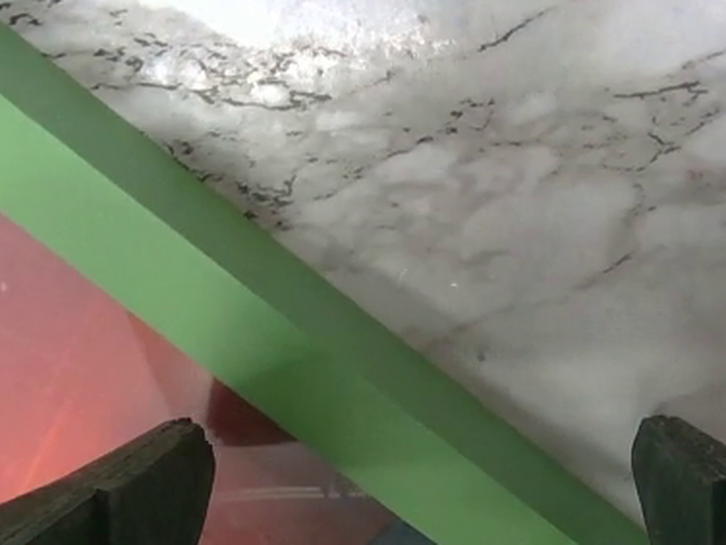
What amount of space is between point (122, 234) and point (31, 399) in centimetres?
6.6

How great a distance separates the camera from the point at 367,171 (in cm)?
14.3

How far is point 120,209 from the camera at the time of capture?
13.7 cm

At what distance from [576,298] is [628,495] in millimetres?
46

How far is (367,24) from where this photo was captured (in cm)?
13.3

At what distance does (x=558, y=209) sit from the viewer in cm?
13.4

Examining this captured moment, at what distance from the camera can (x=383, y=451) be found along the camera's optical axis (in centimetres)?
14.0

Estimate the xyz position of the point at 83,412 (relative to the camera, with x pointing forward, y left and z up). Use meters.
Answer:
(0.176, 0.062, -0.032)

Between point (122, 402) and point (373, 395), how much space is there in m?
0.07

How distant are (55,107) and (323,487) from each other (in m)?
0.09

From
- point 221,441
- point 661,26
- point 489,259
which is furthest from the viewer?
point 221,441

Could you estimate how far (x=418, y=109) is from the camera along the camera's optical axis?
5.35 inches

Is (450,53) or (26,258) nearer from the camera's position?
(450,53)

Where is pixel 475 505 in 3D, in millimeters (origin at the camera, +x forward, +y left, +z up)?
(139, -21, -44)

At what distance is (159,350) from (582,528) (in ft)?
0.31

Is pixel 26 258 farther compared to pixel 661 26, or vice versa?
pixel 26 258

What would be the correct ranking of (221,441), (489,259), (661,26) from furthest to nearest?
(221,441)
(489,259)
(661,26)

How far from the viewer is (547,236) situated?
0.447 feet

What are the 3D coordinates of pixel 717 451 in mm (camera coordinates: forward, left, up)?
(111, -55, -28)

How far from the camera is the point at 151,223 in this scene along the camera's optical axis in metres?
0.14

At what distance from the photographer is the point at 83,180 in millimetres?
137
